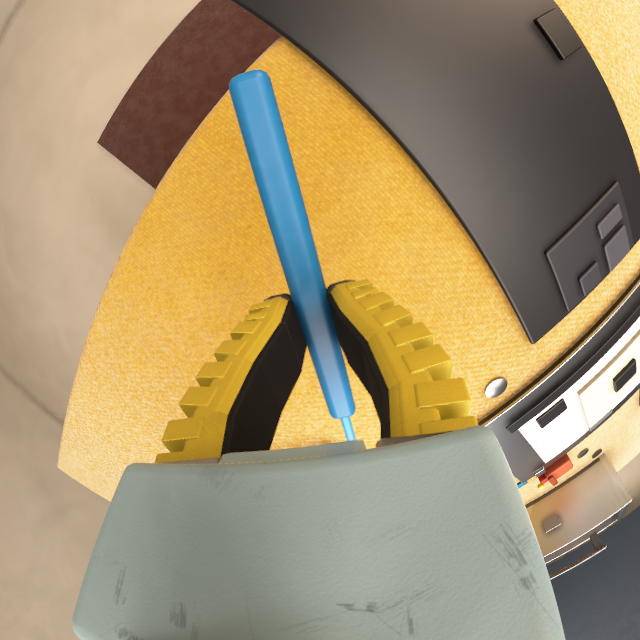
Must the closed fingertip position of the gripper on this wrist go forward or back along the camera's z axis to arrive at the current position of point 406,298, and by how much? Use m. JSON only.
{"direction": "forward", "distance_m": 0.100}

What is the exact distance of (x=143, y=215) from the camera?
8.03 inches

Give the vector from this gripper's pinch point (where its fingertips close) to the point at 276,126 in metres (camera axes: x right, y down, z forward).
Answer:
(-0.014, -0.069, -0.046)

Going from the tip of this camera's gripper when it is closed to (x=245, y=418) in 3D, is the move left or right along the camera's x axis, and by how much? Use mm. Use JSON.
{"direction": "left", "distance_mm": 21}

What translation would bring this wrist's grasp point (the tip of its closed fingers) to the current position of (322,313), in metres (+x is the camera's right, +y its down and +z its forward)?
(0.003, -0.002, -0.006)

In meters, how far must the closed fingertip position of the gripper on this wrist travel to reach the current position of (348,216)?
0.102

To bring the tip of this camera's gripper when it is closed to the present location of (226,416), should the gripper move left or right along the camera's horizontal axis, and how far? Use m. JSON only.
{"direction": "left", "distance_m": 0.025}

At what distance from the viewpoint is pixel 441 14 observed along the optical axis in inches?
4.80

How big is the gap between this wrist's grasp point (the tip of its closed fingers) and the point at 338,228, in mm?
99

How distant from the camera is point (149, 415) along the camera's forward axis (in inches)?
12.42

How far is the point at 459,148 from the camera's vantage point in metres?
0.174

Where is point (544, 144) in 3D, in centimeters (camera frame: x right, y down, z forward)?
(17.4, -13.6, 16.4)

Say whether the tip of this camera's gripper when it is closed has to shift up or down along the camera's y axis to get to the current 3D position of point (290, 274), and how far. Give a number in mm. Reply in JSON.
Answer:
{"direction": "up", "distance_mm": 18}

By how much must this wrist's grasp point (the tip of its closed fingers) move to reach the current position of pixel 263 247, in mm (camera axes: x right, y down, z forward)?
(-40, -53, 79)

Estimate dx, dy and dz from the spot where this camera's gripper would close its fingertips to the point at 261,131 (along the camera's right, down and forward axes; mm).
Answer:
(-20, -67, -46)

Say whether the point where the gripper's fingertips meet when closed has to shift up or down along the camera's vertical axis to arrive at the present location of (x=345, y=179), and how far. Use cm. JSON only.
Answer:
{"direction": "up", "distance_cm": 9.7}

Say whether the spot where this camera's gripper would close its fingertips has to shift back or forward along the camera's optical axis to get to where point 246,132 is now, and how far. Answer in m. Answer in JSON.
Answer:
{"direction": "back", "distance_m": 0.046}

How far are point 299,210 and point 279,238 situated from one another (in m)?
0.014

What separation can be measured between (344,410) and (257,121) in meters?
0.148
